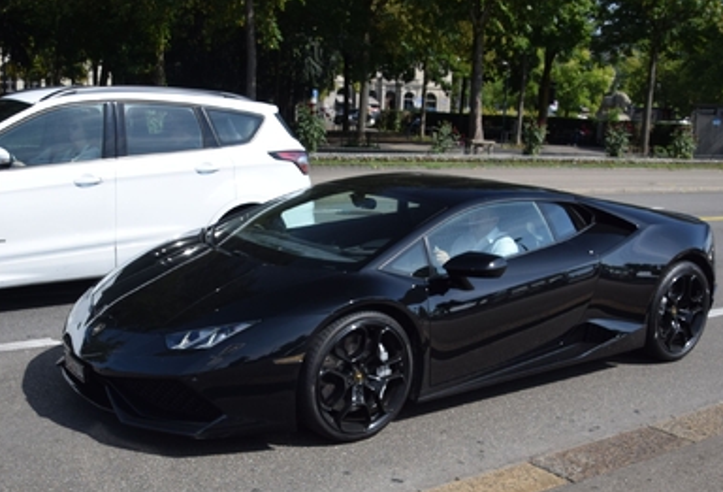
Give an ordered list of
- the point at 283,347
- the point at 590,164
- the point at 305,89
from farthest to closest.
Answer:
the point at 305,89 > the point at 590,164 > the point at 283,347

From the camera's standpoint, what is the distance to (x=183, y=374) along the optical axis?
168 inches

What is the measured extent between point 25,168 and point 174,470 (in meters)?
3.48

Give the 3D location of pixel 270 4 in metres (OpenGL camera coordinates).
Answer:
(-2.75, 7.25, -28.93)

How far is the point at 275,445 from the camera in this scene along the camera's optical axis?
468cm

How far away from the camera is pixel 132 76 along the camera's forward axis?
41681mm

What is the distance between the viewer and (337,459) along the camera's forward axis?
456 centimetres

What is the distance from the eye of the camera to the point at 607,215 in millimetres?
6134

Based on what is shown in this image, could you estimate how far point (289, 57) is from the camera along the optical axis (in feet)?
138

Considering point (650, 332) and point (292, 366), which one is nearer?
point (292, 366)

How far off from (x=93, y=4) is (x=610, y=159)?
18.6 m

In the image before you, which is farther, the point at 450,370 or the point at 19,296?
the point at 19,296

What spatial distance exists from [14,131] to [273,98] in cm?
3814

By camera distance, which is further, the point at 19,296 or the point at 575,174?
the point at 575,174

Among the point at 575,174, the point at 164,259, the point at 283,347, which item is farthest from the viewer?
the point at 575,174

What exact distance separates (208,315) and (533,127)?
90.5 ft

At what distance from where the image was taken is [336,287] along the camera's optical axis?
465 cm

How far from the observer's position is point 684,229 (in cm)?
650

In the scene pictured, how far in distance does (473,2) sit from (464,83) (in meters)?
32.5

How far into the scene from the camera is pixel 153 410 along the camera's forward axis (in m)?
4.42

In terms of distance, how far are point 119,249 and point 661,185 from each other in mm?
17555

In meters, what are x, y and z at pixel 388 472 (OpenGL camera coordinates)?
(0.13, -1.05, -4.44)

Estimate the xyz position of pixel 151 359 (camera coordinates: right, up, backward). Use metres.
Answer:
(-0.96, -0.52, -4.36)
